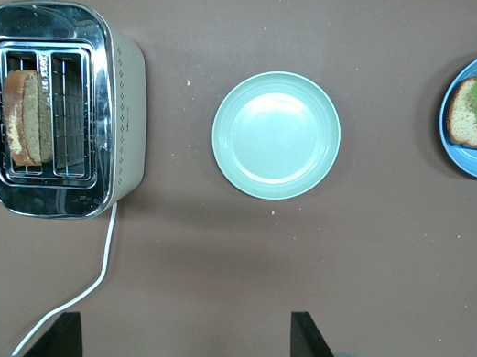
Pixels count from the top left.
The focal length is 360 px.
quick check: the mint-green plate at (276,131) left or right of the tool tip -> Right
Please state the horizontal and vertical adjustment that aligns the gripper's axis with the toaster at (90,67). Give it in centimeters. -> 12.3 centimeters left / 17.3 centimeters up
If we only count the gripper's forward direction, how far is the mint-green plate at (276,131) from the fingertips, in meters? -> 0.414 meters
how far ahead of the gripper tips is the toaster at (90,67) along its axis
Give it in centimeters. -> 24.5 centimeters
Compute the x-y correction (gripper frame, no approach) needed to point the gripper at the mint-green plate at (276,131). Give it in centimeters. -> 11.7 centimeters right / 11.2 centimeters up
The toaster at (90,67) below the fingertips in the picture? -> No
